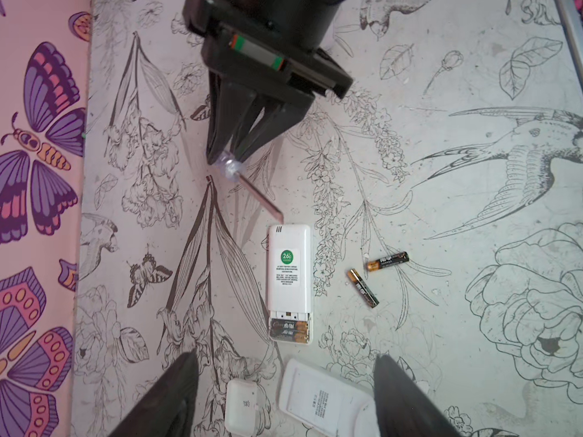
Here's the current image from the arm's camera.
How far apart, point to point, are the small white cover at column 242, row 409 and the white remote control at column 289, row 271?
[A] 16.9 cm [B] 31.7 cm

[A] 16.9 cm

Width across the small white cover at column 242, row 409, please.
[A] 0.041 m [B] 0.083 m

[A] 0.041 m

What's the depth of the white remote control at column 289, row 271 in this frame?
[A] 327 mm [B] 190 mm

[A] 327 mm

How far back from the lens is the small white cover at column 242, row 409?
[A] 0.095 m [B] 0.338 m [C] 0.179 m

[B] 0.338 m

